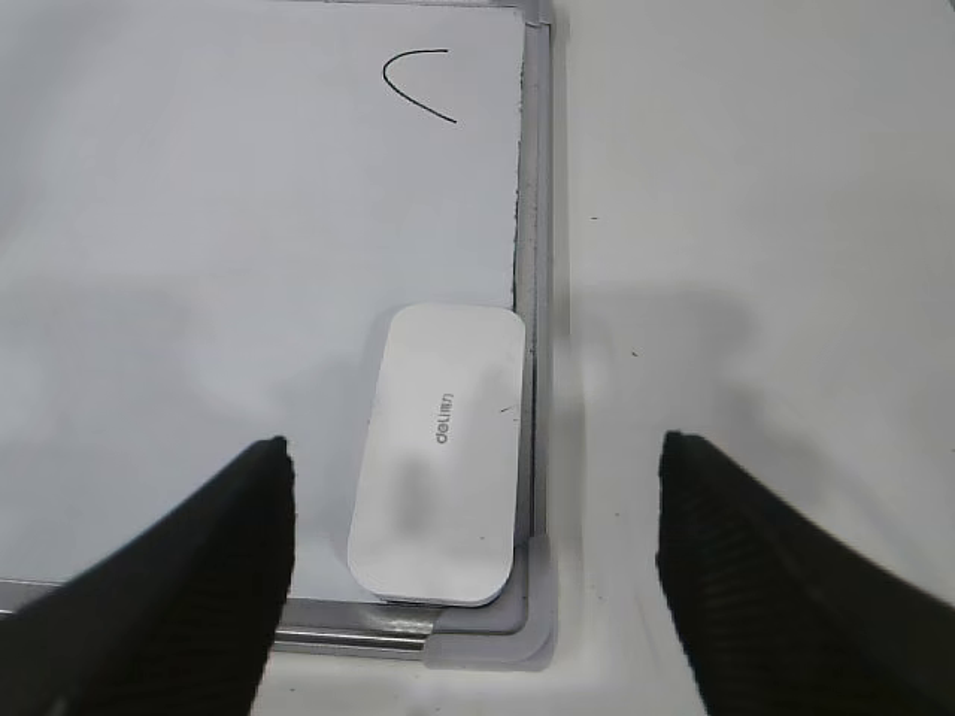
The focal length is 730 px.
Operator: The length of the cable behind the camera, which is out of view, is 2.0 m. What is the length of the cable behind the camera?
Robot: The cable behind the camera is 2.0 m long.
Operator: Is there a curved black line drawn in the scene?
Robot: Yes, a curved black line is drawn near the top of the scene.
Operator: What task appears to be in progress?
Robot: The task appears to be wiping a black mark off a whiteboard with an eraser.
Operator: Could you tell me the width of the eraser at pixel <440, 452>? [m]
Robot: 0.062 metres
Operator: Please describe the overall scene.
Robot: A whiteboard with a grey frame lies on a pale, slightly marked surface. A white rounded rectangular eraser with grey lettering rests near one corner of the board, and a curved black line is drawn farther up. Two dark gripper fingers extend into view from the lower part of the image.
